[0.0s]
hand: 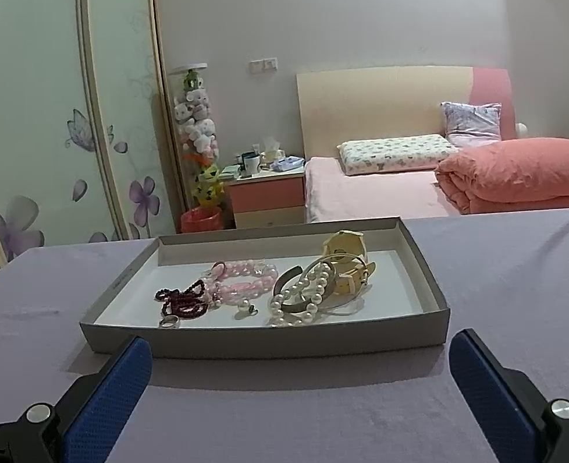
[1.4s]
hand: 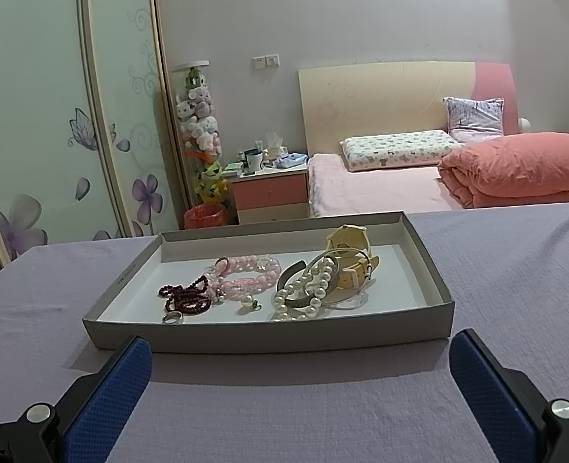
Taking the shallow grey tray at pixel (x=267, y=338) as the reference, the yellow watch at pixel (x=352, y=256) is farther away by 0.095m.
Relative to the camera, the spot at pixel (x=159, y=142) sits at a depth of 2.133m.
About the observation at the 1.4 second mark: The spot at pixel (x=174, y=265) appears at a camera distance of 0.454m.
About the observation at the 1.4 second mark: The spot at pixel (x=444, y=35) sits 1.956m from the camera.
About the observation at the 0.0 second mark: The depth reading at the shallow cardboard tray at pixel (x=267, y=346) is 0.271m.
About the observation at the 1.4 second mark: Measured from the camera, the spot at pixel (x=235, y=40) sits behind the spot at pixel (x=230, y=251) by 1.626m.
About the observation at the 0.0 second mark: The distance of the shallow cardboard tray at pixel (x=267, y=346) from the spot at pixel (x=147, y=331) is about 0.102m.
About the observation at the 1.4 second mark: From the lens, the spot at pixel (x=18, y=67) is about 0.926m away.
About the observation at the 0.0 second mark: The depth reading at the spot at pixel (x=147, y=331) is 0.279m.
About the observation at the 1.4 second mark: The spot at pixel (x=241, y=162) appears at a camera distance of 2.272m.
